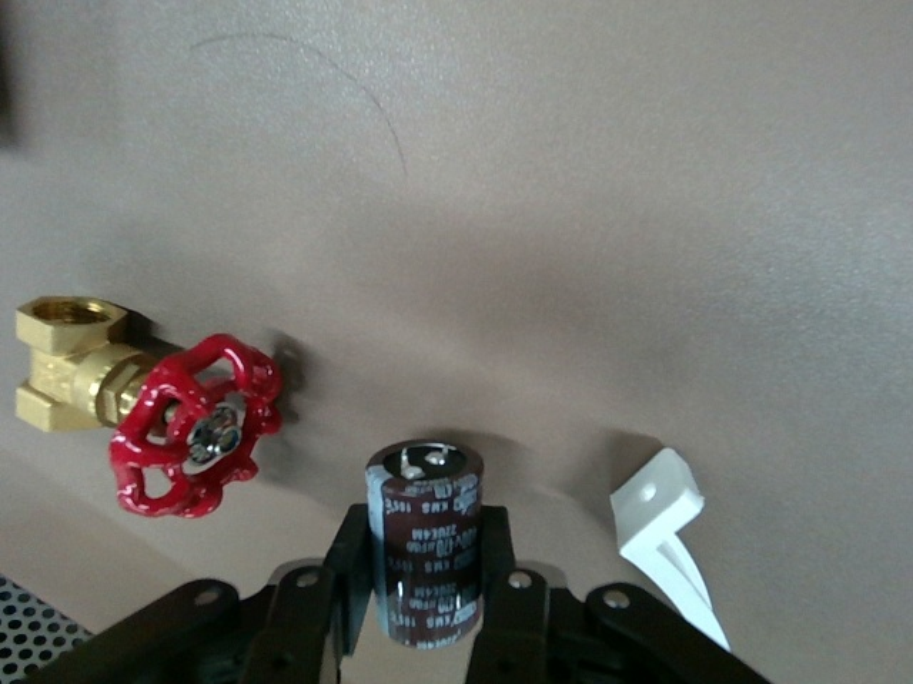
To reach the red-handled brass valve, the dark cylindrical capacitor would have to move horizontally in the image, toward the left.
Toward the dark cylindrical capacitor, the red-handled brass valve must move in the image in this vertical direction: down.
